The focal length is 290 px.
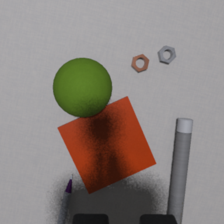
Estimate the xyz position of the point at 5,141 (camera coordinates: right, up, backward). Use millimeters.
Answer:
(-114, -32, -307)

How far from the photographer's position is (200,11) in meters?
0.313

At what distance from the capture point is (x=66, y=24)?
0.979 ft

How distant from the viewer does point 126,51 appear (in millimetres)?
309

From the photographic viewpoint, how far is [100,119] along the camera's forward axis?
0.311 metres

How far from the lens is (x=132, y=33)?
308mm

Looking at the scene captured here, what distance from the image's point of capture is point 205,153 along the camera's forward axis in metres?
0.335

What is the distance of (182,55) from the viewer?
317 millimetres

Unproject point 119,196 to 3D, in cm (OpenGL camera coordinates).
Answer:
(0.8, -9.5, -33.0)

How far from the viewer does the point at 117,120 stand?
0.313 meters

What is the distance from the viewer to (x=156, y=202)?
33.6cm
